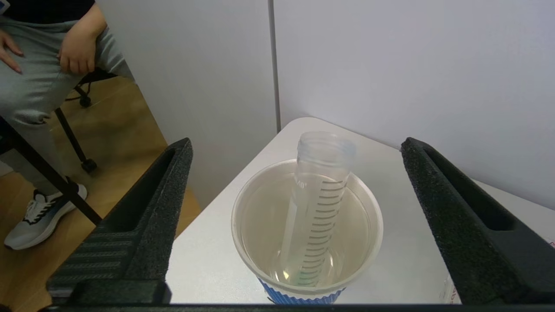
**How far is pixel 239,295 from where the picture was taken?
1) 2.7 cm
2) 11.1 cm
3) 5.5 cm
4) 22.4 cm**
4) 22.4 cm

**In the actual world, pixel 247,69 is how far from pixel 38,210?
1) 531.5 cm
2) 57.0 cm
3) 120.0 cm
4) 252.6 cm**
3) 120.0 cm

**does pixel 247,69 sit further than 16 cm away from the lens
1) Yes
2) No**
1) Yes

**nearer the camera? pixel 38,210 or pixel 431,297
1) pixel 38,210
2) pixel 431,297**
2) pixel 431,297

**Is pixel 509,31 nearer to the camera than pixel 39,293, or the other way round?
1) pixel 39,293
2) pixel 509,31**
2) pixel 509,31

